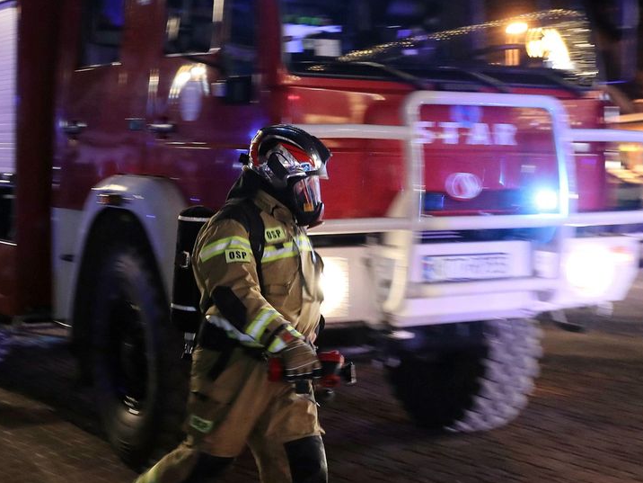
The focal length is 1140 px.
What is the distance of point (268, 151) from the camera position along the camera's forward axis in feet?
13.7

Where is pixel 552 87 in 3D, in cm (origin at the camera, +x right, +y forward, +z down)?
(122, 602, -81)

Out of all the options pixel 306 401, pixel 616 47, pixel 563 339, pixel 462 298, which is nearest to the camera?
pixel 306 401

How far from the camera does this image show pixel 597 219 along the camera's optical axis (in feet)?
18.7

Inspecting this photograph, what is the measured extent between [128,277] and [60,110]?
155 cm

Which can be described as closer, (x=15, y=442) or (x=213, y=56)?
(x=213, y=56)

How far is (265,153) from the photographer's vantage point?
4189 mm

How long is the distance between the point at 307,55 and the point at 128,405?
2133 millimetres

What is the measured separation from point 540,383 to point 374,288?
337 cm

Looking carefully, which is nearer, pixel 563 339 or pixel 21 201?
pixel 21 201

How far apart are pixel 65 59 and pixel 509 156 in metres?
2.76

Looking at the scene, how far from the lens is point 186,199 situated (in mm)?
5477

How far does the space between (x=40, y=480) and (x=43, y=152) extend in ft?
7.15

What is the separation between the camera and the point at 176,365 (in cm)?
546

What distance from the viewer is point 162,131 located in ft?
18.8

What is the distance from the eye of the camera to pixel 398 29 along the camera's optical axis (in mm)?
5621

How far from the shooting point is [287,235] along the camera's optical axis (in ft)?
13.6

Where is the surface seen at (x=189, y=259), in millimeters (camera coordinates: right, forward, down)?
(-556, 4782, 76)

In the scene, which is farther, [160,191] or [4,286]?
[4,286]

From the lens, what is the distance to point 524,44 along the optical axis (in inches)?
240

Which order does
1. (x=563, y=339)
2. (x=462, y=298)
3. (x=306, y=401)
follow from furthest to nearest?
(x=563, y=339)
(x=462, y=298)
(x=306, y=401)

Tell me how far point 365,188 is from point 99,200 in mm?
1579

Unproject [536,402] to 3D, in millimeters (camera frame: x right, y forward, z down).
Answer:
(1392, 7450, 1041)
